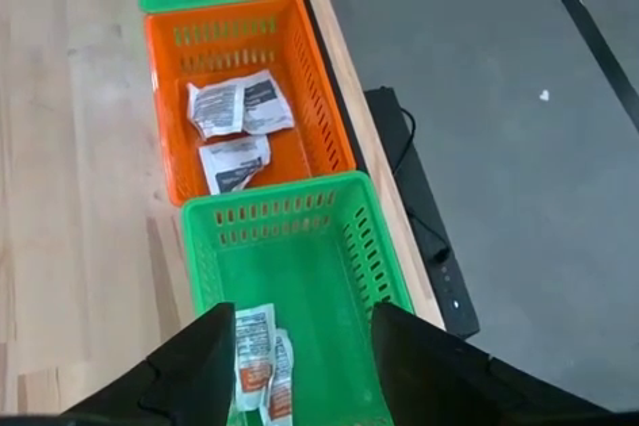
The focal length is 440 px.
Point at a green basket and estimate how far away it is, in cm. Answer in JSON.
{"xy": [289, 244], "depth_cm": 30.3}
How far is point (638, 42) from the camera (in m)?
1.541
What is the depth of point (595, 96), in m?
1.449
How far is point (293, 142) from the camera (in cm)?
33.2
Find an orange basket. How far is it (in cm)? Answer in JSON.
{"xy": [222, 42], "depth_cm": 33.0}
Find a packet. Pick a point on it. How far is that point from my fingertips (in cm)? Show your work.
Where the fingertips would meet: at (310, 318), depth: about 10.9 cm
Packet: at (255, 319), depth: about 27.9 cm
Ahead = object depth - fingertip depth = 27.9 - 10.9 = 17.0 cm
Right of the fingertips: about -1.9 cm
Down from the fingertips: about 3.0 cm
Straight-line distance = sqrt(ahead^2 + right^2 + down^2) = sqrt(17.0^2 + (-1.9)^2 + 3.0^2) = 17.4 cm
